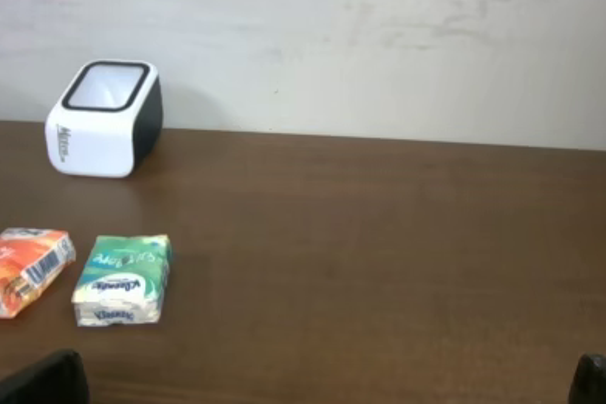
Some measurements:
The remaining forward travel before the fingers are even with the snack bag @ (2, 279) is 0.202 m.
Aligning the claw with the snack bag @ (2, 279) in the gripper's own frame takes 0.215 m to the left and 0.116 m down.
